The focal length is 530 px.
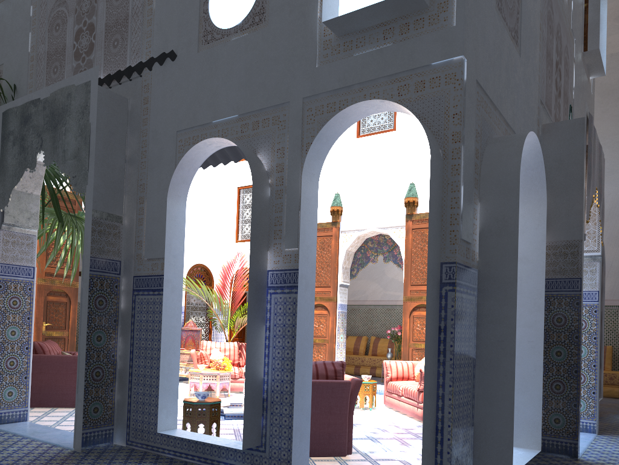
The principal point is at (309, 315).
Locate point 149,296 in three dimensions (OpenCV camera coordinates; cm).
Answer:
(-102, -12, 337)

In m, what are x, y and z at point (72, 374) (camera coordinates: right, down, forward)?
(-2.38, 0.58, 5.32)

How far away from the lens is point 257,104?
115 inches

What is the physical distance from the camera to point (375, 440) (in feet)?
14.2

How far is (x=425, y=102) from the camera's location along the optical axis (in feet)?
7.77

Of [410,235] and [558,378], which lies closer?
[558,378]

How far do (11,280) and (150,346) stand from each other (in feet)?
4.87

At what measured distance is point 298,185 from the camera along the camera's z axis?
8.98 ft

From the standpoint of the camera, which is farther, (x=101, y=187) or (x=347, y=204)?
(x=347, y=204)

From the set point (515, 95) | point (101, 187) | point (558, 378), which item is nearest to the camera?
point (515, 95)

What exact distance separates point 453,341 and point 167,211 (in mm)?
1817

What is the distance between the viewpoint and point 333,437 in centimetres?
363

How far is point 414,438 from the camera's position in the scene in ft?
14.7

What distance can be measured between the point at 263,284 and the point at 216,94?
3.94 ft

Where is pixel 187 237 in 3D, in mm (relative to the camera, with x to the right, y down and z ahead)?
(-1964, -1260, 8497)

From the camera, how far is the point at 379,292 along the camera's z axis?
10.2 meters

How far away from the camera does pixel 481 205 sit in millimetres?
2514

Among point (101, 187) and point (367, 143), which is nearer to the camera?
point (101, 187)

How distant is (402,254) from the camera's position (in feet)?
24.3

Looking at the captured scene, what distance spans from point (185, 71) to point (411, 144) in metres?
4.78

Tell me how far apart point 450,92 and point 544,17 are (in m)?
2.08

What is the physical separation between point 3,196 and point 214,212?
521 centimetres

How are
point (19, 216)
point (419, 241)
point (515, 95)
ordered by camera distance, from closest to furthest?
point (515, 95) → point (19, 216) → point (419, 241)
